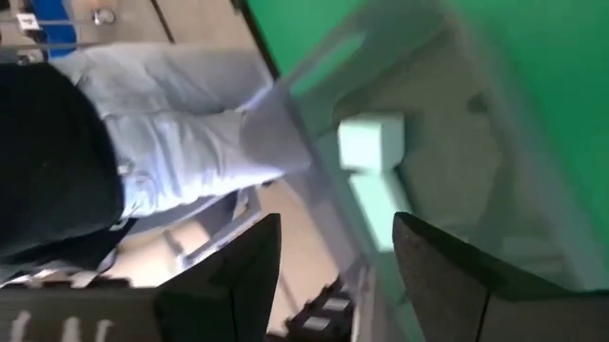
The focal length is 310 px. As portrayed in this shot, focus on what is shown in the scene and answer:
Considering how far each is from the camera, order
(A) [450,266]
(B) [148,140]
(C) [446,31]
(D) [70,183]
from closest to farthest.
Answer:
(A) [450,266] → (C) [446,31] → (D) [70,183] → (B) [148,140]

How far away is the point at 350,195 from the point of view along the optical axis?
10.67 inches

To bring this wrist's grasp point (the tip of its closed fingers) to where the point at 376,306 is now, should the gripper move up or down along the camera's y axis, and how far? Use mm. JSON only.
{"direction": "down", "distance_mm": 88}

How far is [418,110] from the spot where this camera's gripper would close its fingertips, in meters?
0.125

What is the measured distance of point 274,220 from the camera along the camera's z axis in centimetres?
9.4

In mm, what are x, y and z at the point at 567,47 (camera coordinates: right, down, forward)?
(120, -58, 139)

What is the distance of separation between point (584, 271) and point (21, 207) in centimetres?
58.2

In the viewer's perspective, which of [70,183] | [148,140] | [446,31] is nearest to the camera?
[446,31]

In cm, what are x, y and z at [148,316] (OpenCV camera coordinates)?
(-1.8, 1.7, 3.5)

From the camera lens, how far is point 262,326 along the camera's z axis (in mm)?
80

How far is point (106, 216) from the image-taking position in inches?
19.69

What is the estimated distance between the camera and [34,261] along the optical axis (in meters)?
0.557

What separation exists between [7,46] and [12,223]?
2.527 metres

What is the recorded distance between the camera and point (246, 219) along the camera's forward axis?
117.2 centimetres

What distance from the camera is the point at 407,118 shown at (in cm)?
20.6

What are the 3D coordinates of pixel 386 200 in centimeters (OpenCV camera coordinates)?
(5.7, 2.0, 21.7)

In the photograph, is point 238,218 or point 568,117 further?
point 238,218

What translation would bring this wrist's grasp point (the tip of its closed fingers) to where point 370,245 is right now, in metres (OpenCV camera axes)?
(0.046, 0.045, 0.157)

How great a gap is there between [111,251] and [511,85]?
2.440 feet

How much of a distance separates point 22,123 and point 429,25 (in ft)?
1.640

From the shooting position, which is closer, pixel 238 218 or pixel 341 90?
pixel 341 90

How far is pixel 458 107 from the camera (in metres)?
0.181

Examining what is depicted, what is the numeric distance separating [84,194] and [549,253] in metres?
0.553

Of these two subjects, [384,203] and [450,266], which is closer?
[450,266]

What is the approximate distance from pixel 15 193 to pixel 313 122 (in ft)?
1.350

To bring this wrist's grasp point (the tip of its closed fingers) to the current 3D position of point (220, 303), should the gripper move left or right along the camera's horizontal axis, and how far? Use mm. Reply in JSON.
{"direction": "left", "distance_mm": 25}

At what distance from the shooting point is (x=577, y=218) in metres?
0.159
